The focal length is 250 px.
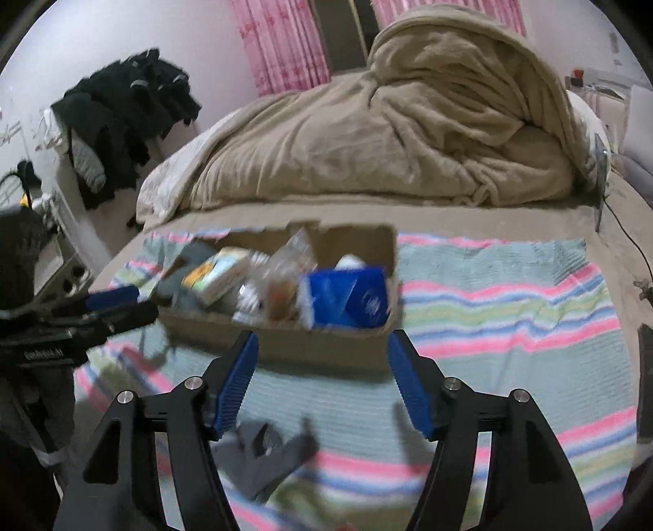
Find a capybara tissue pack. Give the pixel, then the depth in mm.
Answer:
(216,273), 215 mm

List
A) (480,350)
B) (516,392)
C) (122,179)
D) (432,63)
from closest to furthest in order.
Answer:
(516,392), (480,350), (432,63), (122,179)

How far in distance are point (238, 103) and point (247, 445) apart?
298.2 cm

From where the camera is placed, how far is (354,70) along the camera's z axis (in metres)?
2.124

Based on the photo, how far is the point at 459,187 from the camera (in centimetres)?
38.0

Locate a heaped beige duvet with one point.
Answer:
(408, 130)

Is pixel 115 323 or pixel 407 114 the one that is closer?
pixel 115 323

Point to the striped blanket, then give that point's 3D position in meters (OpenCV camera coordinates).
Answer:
(510, 310), at (0.182, 0.041, 0.191)

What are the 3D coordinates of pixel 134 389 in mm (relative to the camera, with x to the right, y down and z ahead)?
(-213, 137, 201)

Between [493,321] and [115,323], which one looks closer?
[115,323]

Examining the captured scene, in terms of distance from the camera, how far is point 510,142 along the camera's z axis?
1.056ft

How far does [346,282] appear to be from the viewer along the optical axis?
19.1 centimetres

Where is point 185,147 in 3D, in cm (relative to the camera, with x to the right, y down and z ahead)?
(-46.8, -41.0, 69.3)

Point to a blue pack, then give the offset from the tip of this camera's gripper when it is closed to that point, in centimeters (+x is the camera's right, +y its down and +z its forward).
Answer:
[350, 297], offset (2.0, -1.4, 6.1)

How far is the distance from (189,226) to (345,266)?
1.686 ft

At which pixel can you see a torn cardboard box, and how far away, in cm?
[327, 347], 16.7 cm

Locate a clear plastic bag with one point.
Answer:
(281, 277)

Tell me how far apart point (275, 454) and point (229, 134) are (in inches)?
29.02

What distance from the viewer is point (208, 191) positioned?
0.583 meters

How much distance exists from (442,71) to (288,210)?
40.8 cm

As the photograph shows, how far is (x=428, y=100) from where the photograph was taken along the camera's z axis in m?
0.345

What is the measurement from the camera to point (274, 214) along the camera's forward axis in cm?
50.0

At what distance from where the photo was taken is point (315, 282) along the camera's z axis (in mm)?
185
